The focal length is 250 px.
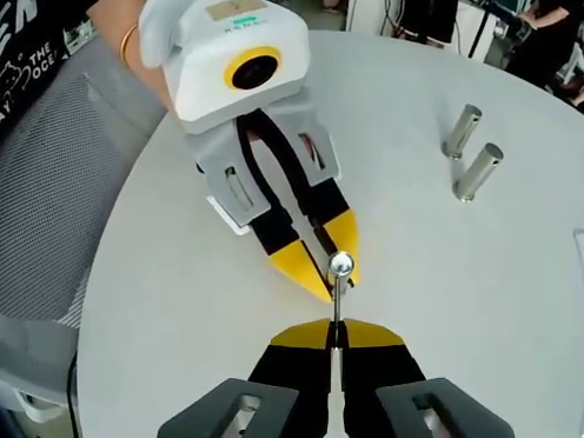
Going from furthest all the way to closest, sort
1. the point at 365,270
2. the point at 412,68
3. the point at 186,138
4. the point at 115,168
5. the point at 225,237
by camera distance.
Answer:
the point at 412,68 → the point at 115,168 → the point at 225,237 → the point at 365,270 → the point at 186,138

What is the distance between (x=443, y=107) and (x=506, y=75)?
0.349 m

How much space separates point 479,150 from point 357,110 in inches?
6.38

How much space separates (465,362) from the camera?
134 mm

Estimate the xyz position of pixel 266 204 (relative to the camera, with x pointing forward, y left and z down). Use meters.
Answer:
(0.139, 0.014, -0.008)

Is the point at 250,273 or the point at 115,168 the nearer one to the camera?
the point at 250,273

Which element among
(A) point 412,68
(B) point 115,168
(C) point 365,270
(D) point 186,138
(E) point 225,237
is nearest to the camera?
(D) point 186,138

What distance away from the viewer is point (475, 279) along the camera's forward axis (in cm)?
16.4

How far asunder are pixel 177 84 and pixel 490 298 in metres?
0.259

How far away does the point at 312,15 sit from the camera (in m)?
2.425

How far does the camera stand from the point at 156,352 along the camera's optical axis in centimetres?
15.9

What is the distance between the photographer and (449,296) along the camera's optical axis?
16.2cm

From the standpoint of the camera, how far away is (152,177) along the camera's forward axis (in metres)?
0.243

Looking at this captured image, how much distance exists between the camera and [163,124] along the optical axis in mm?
288

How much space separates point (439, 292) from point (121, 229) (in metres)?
0.300

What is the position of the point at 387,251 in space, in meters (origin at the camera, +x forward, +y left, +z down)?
(0.186, -0.075, 0.026)

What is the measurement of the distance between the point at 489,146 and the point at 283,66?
0.576 ft

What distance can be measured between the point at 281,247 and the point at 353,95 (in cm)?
24.1

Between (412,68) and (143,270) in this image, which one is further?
(412,68)

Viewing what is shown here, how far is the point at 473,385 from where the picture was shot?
122 mm

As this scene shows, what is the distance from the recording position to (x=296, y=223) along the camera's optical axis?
0.204 m

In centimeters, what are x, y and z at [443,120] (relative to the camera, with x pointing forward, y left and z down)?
(25.7, -19.0, -12.6)

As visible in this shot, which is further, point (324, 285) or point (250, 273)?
point (250, 273)
